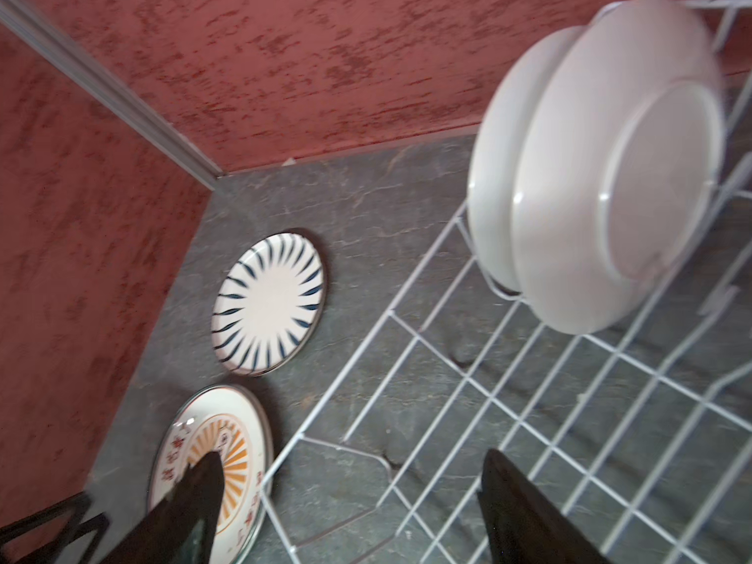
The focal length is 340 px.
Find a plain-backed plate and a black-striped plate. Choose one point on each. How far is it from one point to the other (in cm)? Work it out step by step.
Plain-backed plate: at (506, 122), depth ≈ 21.0 cm
Black-striped plate: at (268, 306), depth ≈ 48.2 cm
Gap across the image ≈ 24.8 cm
Depth gap = 48.2 − 21.0 = 27.2 cm
Distance = √(gap across the image² + depth gap²) = √(24.8² + 27.2²) = 36.8 cm
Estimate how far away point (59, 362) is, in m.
0.55
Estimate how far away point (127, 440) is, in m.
0.54
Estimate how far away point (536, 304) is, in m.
0.22
